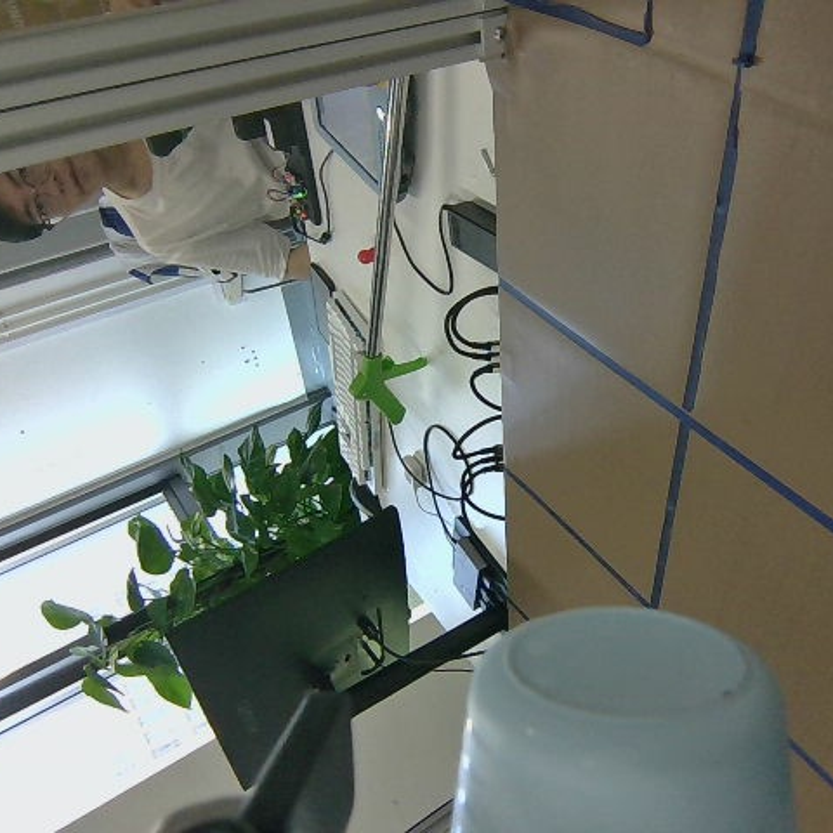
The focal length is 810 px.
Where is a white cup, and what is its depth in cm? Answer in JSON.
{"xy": [620, 719], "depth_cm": 12.9}
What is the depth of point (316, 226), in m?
1.263
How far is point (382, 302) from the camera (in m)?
0.994
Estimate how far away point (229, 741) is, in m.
1.134
